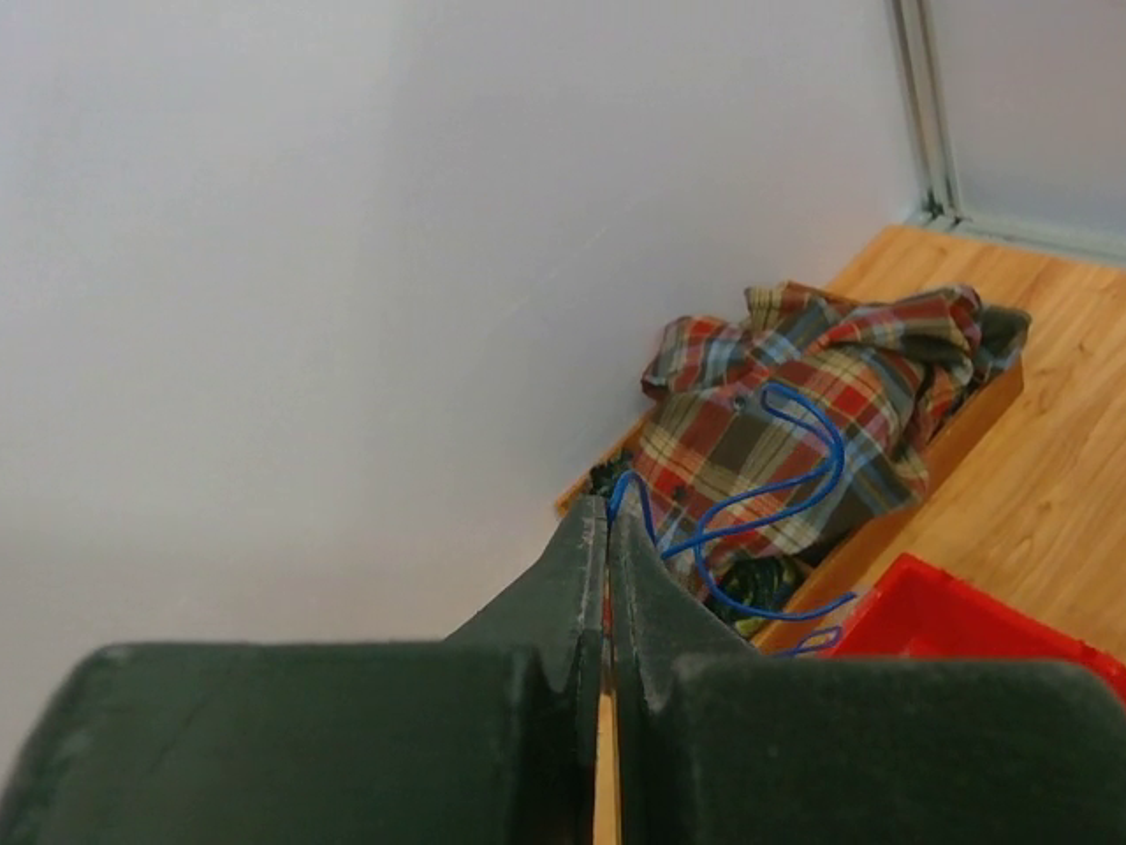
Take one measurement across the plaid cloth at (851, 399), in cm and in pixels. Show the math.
Actual span ≈ 32.2 cm
Edges: (634, 462), (1020, 351)
Apparent span = sqrt((1020 - 634)^2 + (462 - 351)^2) = 402 px
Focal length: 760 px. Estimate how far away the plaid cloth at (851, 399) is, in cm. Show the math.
Distance from the camera = focal length * actual span / apparent span = 760 * 32.2 / 402 = 60.9 cm
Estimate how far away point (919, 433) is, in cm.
58.0
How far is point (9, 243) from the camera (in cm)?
42.6
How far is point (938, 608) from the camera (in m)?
0.508
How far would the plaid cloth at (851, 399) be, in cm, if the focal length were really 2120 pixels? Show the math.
Distance from the camera = focal length * actual span / apparent span = 2120 * 32.2 / 402 = 169.8 cm
